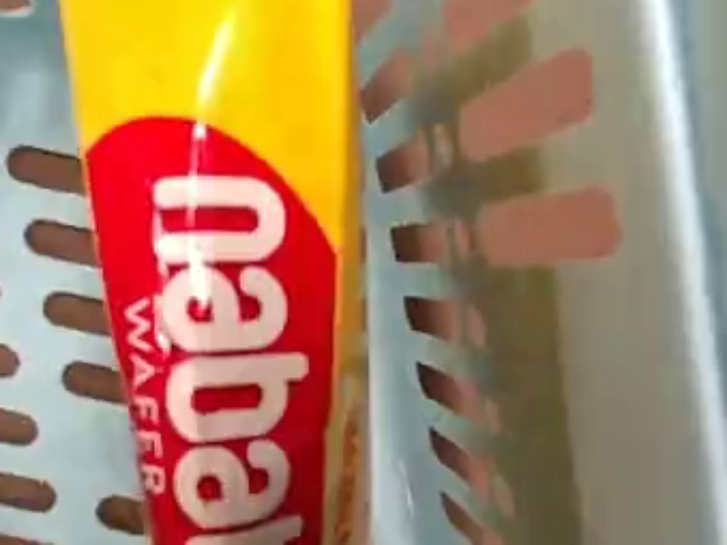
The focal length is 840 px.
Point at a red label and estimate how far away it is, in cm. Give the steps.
Pixel: (219, 267)
Opposite edges: (137, 440), (330, 408)
Apparent size = sqrt((330 - 137)**2 + (440 - 408)**2) = 196 px
True size ~ 2.2 cm
Depth = focal length * true size / apparent size = 840 * 2.2 / 196 = 9.4 cm
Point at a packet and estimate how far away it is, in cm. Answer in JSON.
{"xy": [204, 11], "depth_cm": 7.9}
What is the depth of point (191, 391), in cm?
9.2
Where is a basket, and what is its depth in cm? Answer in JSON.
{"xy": [672, 516], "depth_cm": 11.6}
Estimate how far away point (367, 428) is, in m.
0.131
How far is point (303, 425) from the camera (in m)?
0.098
